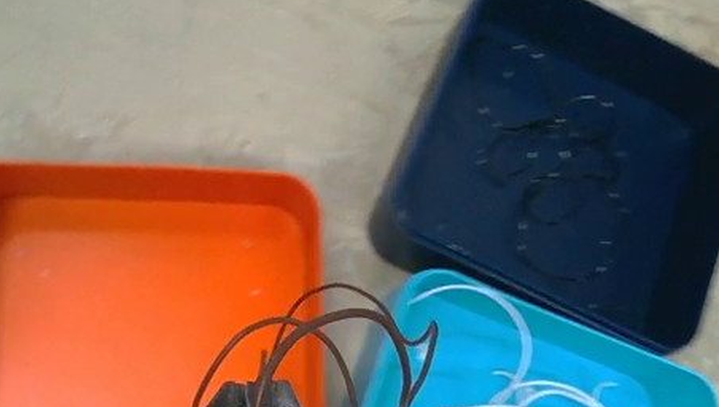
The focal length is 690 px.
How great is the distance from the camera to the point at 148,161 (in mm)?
397

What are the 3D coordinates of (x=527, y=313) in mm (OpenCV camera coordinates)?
(90, 60, 374)

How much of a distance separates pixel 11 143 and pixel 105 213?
0.225ft

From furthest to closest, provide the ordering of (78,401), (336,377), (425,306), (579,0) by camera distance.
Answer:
(579,0) → (425,306) → (336,377) → (78,401)

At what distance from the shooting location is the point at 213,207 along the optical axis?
39.5 centimetres

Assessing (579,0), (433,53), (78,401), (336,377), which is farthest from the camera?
(433,53)

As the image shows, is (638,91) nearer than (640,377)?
No

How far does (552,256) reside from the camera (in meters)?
0.44

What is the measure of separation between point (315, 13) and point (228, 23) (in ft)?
0.19

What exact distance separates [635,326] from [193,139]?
296 mm

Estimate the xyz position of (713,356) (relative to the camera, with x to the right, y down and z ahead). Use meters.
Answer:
(0.224, 0.099, 0.446)

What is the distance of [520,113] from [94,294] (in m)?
0.29

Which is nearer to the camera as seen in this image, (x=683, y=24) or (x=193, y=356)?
(x=193, y=356)

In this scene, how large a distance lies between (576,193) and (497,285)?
0.376 ft

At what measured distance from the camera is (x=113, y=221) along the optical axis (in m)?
0.38

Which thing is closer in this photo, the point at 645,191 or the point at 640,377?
the point at 640,377

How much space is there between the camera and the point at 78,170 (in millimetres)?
334

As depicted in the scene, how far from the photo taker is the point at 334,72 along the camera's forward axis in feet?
1.46

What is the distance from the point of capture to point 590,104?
0.48 m

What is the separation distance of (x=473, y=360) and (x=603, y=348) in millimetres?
72

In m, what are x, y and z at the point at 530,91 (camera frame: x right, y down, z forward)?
(0.111, -0.072, 0.472)

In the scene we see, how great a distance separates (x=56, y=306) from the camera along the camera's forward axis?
35.7cm

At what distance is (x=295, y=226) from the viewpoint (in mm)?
401
